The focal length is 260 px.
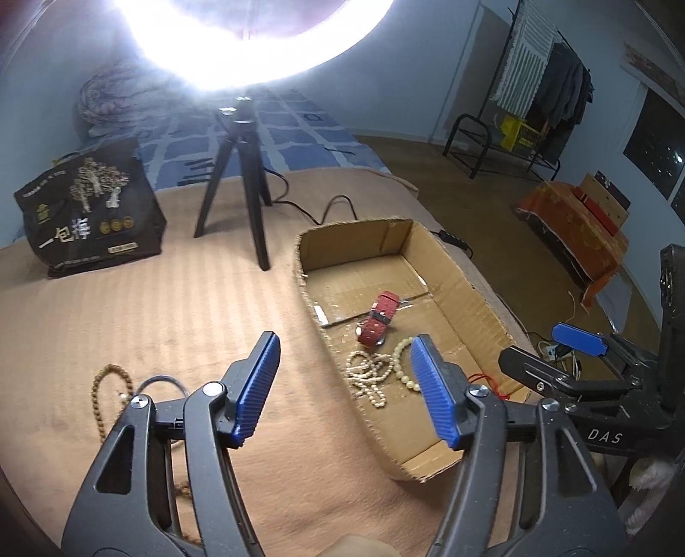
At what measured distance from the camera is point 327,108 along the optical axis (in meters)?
1.44

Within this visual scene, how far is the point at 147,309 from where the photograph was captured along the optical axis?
0.24 meters

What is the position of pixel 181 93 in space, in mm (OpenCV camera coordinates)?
(-582, -636, 654)

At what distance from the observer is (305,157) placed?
563mm

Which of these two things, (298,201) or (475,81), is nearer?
(298,201)

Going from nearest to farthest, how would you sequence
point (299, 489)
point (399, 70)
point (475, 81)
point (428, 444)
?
point (299, 489)
point (428, 444)
point (399, 70)
point (475, 81)

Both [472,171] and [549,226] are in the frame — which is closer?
[549,226]

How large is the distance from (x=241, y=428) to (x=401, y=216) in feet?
1.44

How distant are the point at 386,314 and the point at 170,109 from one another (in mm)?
1022

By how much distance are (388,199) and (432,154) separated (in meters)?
1.50

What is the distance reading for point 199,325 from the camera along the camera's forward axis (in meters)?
0.25

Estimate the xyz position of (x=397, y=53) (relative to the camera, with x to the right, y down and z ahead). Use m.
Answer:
(0.353, -1.397, 1.248)

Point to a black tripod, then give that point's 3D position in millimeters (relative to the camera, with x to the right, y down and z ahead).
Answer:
[252,180], at (-102, -101, 273)

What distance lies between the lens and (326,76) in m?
1.27

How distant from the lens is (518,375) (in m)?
0.13

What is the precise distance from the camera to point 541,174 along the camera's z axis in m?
2.27

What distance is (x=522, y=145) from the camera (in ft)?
5.12

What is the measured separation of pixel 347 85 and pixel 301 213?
1.43 meters
